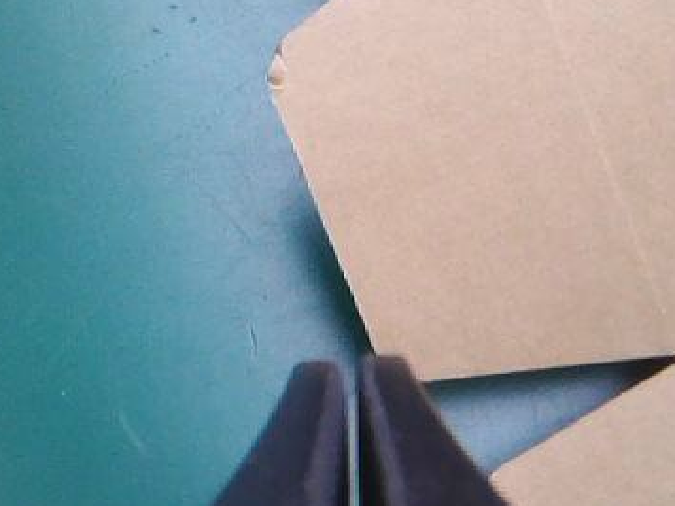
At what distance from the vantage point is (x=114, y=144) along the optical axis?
36.8 cm

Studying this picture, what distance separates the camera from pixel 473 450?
33.6 cm

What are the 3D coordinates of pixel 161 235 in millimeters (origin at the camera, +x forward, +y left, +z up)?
(357, 67, 7)

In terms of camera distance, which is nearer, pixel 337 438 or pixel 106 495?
pixel 337 438

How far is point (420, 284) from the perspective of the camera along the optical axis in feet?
1.052

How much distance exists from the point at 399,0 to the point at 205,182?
110 mm

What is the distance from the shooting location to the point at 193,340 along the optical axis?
34.6cm

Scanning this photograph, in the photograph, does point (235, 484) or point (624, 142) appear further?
point (624, 142)

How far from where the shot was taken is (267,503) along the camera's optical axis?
85 mm

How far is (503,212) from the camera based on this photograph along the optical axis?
0.317 metres

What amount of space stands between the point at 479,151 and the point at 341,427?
22.3 cm

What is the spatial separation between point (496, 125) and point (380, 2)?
2.22 inches

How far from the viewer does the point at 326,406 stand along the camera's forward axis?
0.103 m

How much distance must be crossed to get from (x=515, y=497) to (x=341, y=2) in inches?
6.97

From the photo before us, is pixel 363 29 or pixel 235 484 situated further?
pixel 363 29

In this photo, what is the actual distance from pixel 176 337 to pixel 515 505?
0.435 ft

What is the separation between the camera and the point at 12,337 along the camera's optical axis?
345 mm

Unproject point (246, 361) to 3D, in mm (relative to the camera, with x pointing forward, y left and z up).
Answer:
(344, 33, -39)

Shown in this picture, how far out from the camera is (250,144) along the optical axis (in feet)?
1.209

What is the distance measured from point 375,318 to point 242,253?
63mm

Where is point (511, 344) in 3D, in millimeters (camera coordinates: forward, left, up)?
(326, -60, -31)
